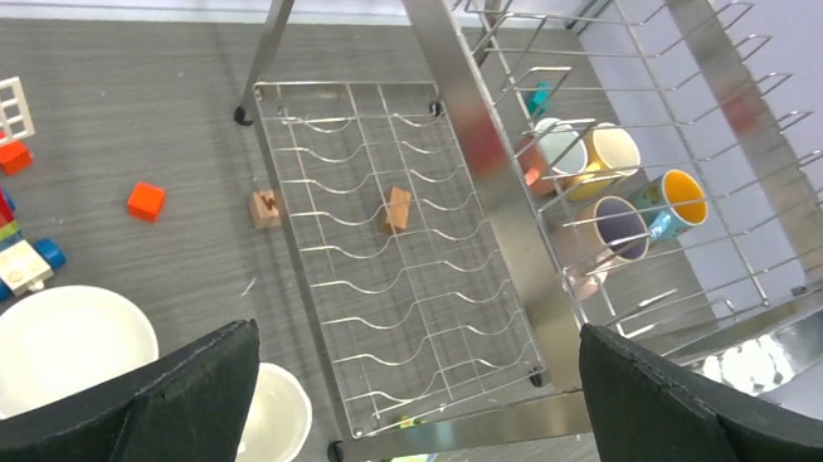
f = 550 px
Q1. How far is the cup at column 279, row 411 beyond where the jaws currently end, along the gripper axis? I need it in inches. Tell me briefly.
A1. Looks like 4.1 inches.

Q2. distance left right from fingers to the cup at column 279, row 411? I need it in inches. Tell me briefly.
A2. Should be 4.5 inches left.

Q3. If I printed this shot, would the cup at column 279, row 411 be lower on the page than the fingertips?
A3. Yes.

